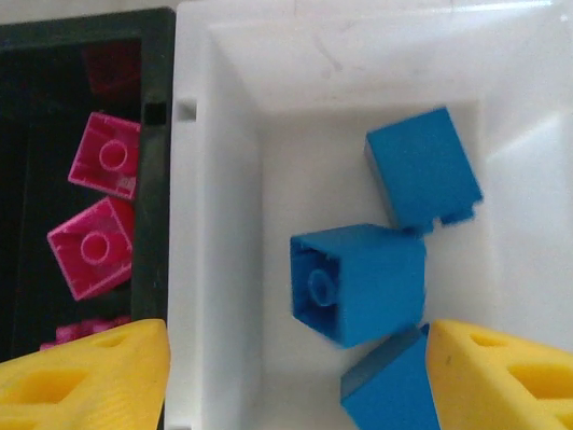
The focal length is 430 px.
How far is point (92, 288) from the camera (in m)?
0.173
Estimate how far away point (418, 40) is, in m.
0.133
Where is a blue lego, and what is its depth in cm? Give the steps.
Position in the image: (355, 274)
Opposite edges: (292, 286), (423, 286)
Size in the image = 423 - 292 = 131 px
Actual size ≈ 4.8 cm
Distance from the camera = focal length × actual size / size in the image = 430 × 4.8 / 131 = 15.8 cm
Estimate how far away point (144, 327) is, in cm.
8.4
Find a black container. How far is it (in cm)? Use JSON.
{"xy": [23, 100], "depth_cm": 17.8}
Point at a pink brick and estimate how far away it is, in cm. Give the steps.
Position in the image: (93, 244)
Opposite edges: (83, 211), (117, 284)
Size in the image = √((117 - 83)² + (284 - 211)²) = 81 px
Actual size ≈ 3.4 cm
Distance from the camera = focal length × actual size / size in the image = 430 × 3.4 / 81 = 18.0 cm
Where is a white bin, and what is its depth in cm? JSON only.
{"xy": [287, 77], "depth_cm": 15.9}
